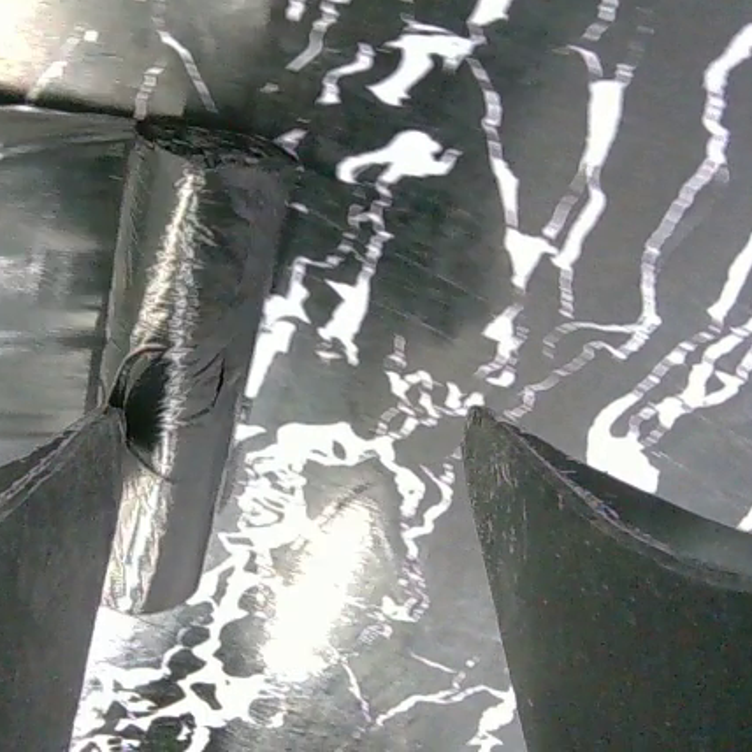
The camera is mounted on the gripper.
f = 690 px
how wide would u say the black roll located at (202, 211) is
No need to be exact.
1 in
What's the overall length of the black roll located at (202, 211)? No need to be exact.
4 in
